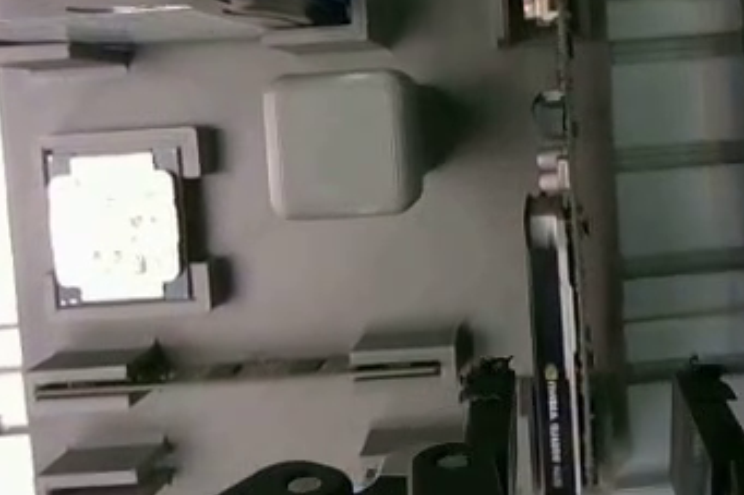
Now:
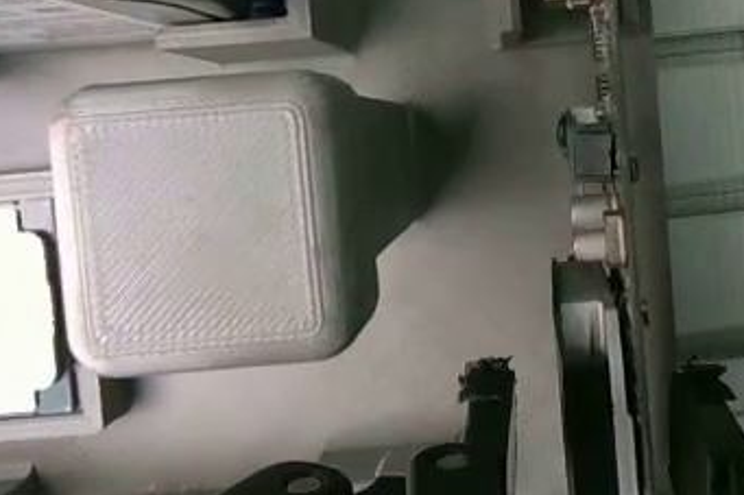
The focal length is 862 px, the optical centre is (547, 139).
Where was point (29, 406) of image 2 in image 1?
[159, 293]
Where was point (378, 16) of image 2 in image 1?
[409, 21]
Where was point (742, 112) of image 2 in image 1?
[672, 96]
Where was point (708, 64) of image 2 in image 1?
[648, 61]
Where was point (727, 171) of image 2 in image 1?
[660, 139]
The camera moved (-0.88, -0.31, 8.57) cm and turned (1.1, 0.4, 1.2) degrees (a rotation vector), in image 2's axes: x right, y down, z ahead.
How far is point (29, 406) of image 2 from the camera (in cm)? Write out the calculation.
In image 1: (159, 293)
Lens distortion: too large to triangulate
Depth by eye ~ 20.6 cm
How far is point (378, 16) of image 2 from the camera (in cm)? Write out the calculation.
In image 1: (409, 21)
Lens distortion: small
Without the rotation = (409, 21) rotated by (-1.1, -0.4, -1.2) degrees = (401, 41)
Shift in y = 41 - 16 = 25 px
Pixels from centre = 41 - 139 = -98 px
Depth = (focal length * move down - pixels from centre * move ahead) / shift = (862 * (-0.31) - (-98) * 8.57) / 25 = (-267.22 - (-839.86)) / 25 = 572.64 / 25 = 22.9 cm
